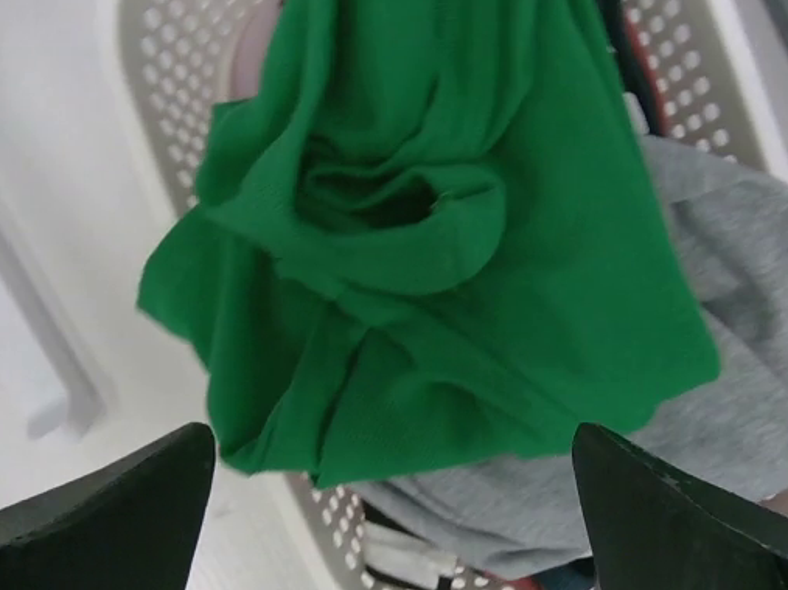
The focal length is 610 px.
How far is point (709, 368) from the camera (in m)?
0.20
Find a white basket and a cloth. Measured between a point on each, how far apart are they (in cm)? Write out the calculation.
White basket: at (170, 38), depth ≈ 26.5 cm
Cloth: at (418, 275), depth ≈ 17.2 cm
Offset across the image ≈ 15.8 cm
Depth offset = 26.5 - 17.2 = 9.3 cm
Distance = sqrt(offset across the image^2 + depth offset^2) = sqrt(15.8^2 + 9.3^2) = 18.3 cm
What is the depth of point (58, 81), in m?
0.33
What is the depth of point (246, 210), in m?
0.17
